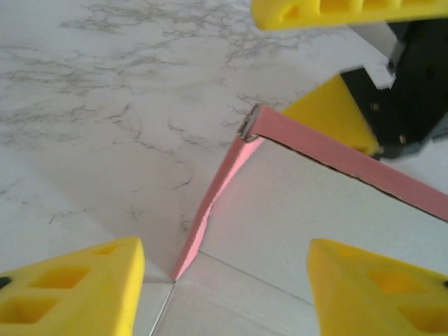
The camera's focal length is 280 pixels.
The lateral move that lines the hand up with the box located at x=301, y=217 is 0.039 meters right.
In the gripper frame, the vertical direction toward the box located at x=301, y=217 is down.
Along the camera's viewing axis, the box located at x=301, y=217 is 0.143 meters out.
